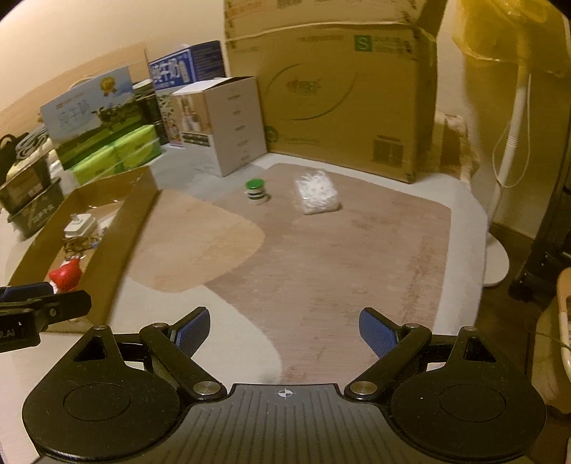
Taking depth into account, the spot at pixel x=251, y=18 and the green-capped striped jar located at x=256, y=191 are 357 millimetres apart.
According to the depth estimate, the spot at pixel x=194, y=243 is 368 millimetres from the camera.
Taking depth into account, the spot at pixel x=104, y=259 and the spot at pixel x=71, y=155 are 455 millimetres apart.
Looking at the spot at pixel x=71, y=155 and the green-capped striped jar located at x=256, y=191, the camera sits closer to the green-capped striped jar located at x=256, y=191.
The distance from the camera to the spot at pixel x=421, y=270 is 285 millimetres.
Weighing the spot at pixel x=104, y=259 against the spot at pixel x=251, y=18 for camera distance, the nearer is the spot at pixel x=104, y=259.
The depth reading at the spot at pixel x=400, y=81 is 315 millimetres.
